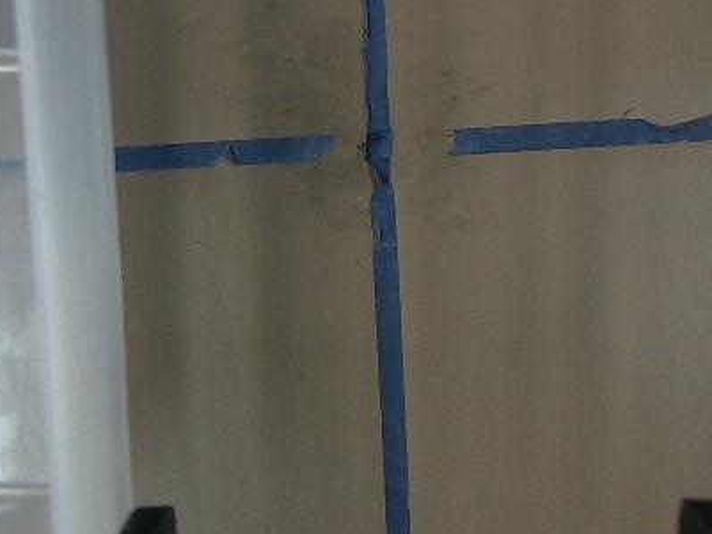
camera depth of the point at (654, 343) - 33.0 centimetres
the point at (567, 254) camera range - 32.4 centimetres
d(the point at (412, 25), the point at (657, 236)) - 12.6 centimetres
the point at (629, 220) range from camera - 32.0 centimetres
line length the point at (654, 343) to the point at (563, 59) - 11.9 centimetres
distance from camera to the point at (16, 282) - 33.4 centimetres
